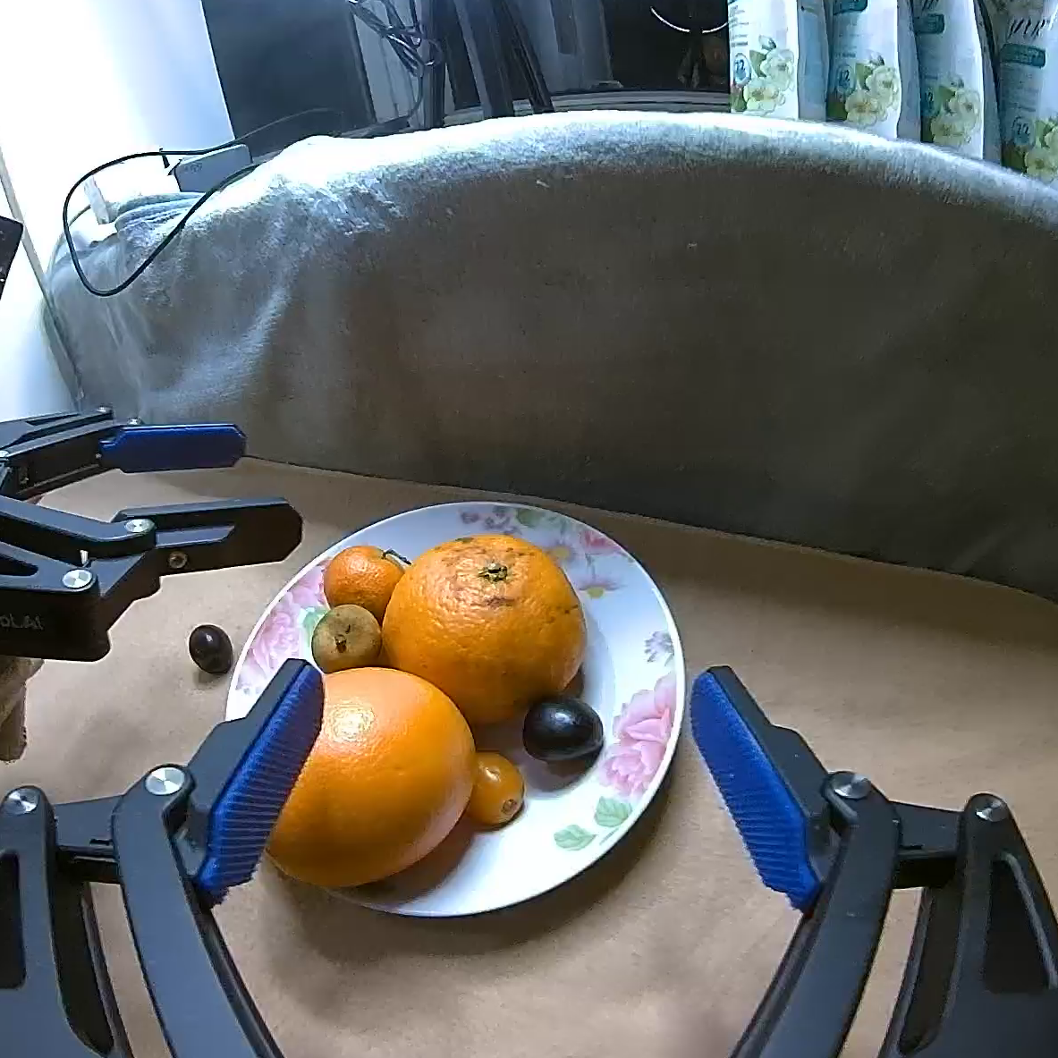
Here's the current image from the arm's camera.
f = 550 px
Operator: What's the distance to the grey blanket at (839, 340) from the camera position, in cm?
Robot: 15.7cm or so.
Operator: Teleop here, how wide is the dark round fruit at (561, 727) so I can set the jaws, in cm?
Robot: Somewhere near 2.6cm.
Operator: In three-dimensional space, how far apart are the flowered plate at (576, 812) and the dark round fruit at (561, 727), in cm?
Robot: That's roughly 2.9cm.
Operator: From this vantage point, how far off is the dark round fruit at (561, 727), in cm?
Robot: Estimated at 17.1cm.
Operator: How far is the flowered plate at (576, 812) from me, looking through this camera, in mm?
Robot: The depth is 158mm.
